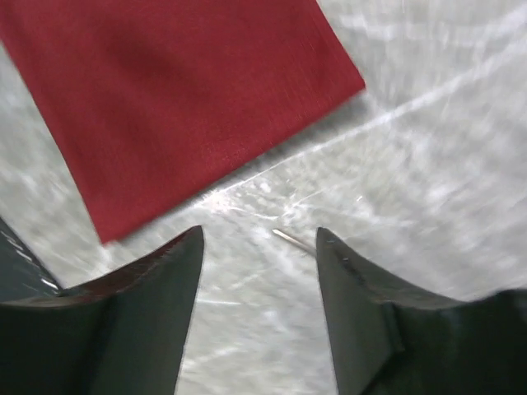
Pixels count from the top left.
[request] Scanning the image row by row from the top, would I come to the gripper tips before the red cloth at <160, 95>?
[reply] no
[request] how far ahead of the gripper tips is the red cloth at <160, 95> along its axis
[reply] approx. 15.9 cm
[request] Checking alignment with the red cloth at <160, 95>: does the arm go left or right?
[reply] left
